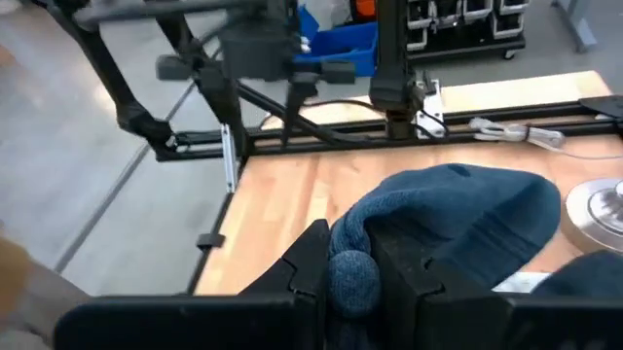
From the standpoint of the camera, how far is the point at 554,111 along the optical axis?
0.581m

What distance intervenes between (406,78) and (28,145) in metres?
3.778

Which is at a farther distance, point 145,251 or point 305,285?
point 145,251

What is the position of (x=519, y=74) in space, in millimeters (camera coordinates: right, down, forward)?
(1225, -610, 1848)

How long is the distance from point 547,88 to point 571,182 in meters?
0.240

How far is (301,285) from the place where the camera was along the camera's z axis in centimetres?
6.1

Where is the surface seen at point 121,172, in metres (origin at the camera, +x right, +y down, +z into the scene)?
(-1.410, -0.031, 2.287)

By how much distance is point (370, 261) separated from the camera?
0.085 meters

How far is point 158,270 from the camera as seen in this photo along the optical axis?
5.341 ft

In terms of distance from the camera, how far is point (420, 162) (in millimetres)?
615

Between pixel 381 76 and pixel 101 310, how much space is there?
22.44 inches

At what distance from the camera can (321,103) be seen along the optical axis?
0.817m

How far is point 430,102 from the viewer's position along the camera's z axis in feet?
2.190

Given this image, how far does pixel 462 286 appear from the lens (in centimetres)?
6.1

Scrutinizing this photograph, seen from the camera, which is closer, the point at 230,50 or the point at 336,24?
the point at 230,50

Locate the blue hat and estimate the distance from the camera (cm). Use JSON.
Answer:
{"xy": [351, 277], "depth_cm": 8.0}

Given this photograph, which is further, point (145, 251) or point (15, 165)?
point (15, 165)

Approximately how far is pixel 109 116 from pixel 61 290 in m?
2.730
